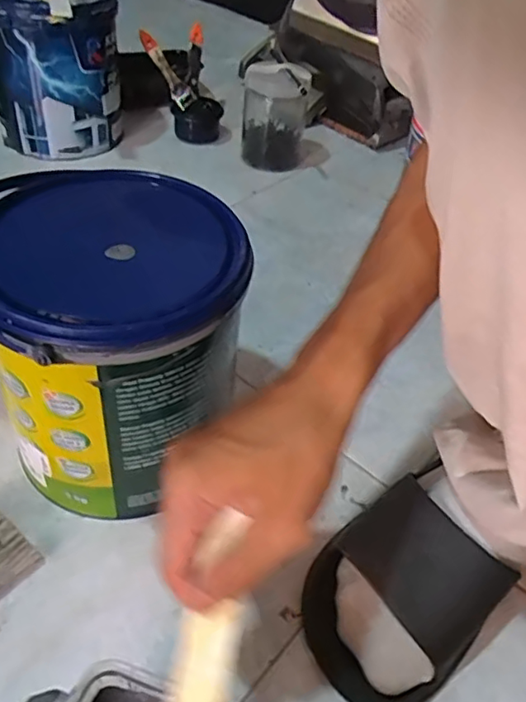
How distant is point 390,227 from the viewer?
0.339m

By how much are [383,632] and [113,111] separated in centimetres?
73.4

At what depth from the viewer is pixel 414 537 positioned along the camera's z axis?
15.92 inches

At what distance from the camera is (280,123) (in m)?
0.825

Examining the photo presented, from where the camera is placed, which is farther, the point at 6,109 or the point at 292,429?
the point at 6,109

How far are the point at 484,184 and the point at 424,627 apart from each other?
291 millimetres

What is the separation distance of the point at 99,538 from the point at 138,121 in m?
0.688

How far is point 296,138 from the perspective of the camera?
2.826 feet

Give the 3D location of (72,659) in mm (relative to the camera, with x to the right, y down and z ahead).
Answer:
(-121, 195, 380)

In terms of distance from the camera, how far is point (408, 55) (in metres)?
0.245

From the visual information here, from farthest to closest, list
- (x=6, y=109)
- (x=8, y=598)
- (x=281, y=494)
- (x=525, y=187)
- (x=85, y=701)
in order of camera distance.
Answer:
(x=6, y=109) → (x=8, y=598) → (x=85, y=701) → (x=281, y=494) → (x=525, y=187)

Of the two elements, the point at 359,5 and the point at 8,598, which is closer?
the point at 8,598

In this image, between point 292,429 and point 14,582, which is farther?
point 14,582

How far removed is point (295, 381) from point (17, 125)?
663 mm

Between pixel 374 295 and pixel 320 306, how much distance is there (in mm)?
331

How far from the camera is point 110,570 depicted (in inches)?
16.49

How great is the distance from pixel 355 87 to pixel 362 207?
23.0 cm

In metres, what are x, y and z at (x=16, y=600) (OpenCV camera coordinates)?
(-0.166, 0.167, 0.399)

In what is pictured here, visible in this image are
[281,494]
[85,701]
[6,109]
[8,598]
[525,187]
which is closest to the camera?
[525,187]

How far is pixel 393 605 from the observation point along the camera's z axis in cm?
38.5

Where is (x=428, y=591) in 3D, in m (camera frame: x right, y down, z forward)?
(0.107, 0.154, 0.387)

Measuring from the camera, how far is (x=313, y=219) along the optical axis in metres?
0.768

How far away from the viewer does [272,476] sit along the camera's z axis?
27.4 cm
